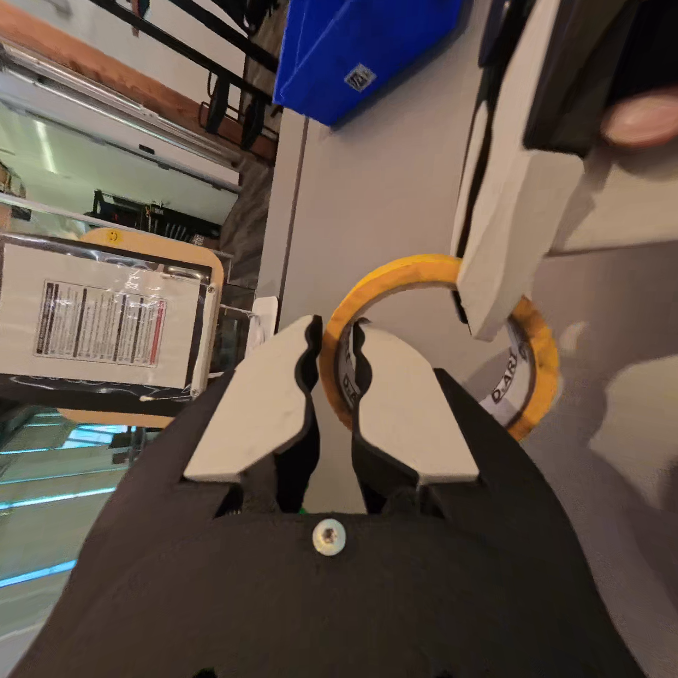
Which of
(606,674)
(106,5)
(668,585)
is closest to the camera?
(606,674)

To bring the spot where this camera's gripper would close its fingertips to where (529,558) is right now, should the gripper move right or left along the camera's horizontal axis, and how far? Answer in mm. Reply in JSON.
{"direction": "right", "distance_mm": 35}

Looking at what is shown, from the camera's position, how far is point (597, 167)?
7.6 centimetres

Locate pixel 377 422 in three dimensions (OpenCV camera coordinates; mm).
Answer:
(10, 22, 76)

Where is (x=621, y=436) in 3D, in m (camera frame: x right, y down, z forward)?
(0.167, 0.058, 0.168)

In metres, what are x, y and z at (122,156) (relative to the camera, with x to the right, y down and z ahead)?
(-2.599, -2.196, 3.419)

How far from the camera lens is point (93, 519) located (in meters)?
3.793

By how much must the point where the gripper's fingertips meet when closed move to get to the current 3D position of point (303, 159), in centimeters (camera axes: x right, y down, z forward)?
(-7.5, -37.6, 46.4)

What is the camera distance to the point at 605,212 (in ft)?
0.252

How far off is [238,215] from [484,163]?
4.479 meters

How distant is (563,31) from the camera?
2.31 inches

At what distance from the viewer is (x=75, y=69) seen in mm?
2076

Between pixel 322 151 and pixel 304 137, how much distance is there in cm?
12.2

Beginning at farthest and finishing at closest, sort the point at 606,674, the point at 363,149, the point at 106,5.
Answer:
the point at 106,5
the point at 363,149
the point at 606,674

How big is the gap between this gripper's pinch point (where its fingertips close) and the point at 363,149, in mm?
389

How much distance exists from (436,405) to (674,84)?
0.092 meters

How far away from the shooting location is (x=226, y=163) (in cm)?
429.1

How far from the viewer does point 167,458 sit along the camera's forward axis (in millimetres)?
66

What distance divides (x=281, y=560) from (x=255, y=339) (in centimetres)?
65.0

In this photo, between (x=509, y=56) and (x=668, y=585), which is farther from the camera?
(x=668, y=585)

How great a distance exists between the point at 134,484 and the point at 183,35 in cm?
612.8

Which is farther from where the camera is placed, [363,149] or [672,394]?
[363,149]

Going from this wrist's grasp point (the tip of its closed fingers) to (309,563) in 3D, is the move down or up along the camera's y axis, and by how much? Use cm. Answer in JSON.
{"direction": "down", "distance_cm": 4.5}

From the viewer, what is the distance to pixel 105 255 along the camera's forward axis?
0.485m

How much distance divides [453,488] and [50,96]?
4785mm

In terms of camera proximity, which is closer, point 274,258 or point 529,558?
point 529,558

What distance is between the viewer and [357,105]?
446 millimetres
